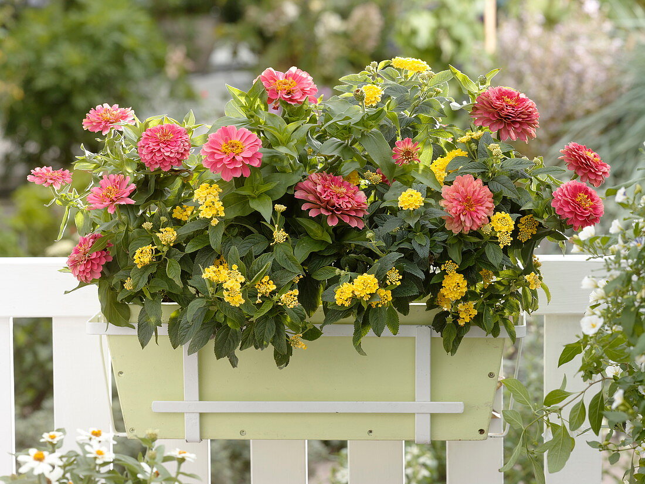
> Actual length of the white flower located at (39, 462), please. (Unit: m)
I'd say 0.045 metres.
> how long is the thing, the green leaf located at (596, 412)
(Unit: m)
It comes to about 0.051 metres.
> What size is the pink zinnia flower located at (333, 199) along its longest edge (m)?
It's 0.084 metres long.
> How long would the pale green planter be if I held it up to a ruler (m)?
Probably 0.468 metres.
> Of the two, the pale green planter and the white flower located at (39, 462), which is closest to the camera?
The white flower is in front.
